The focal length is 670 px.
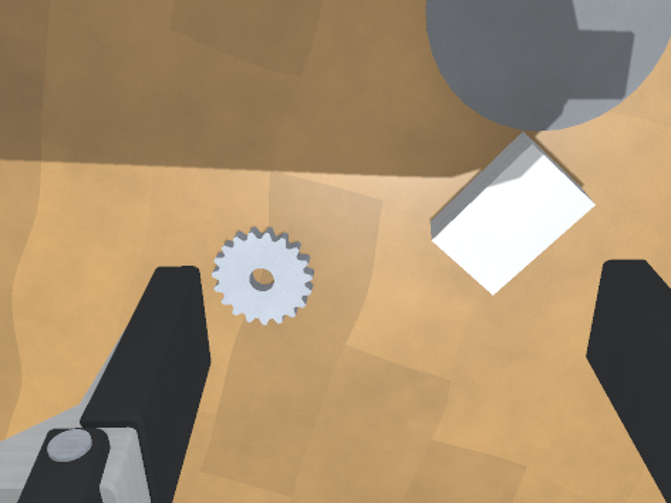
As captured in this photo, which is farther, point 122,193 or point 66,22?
point 122,193

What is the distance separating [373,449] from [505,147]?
0.18 meters

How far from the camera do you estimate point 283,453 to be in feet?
1.25

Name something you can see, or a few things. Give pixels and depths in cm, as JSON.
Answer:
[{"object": "coaster", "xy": [548, 46], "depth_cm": 28.1}, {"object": "block", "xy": [509, 213], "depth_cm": 28.8}, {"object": "gear", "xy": [270, 259], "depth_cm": 32.7}]

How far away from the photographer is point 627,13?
0.895 ft

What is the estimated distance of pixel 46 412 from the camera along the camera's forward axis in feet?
1.27

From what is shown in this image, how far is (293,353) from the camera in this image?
354 millimetres

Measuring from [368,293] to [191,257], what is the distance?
0.09m

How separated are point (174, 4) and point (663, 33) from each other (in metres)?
0.21

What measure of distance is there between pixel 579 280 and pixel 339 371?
13.0 cm

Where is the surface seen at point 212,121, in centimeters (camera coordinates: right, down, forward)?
(-5.7, -6.0, 31.2)

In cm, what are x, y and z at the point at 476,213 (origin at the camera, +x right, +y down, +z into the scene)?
(6.1, -1.6, 28.9)

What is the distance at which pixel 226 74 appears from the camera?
0.30 metres

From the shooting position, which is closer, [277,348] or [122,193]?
[122,193]

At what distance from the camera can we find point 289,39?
0.29 metres

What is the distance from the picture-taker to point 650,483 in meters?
0.36

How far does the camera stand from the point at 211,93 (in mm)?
307

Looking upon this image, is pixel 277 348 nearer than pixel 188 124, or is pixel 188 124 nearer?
pixel 188 124
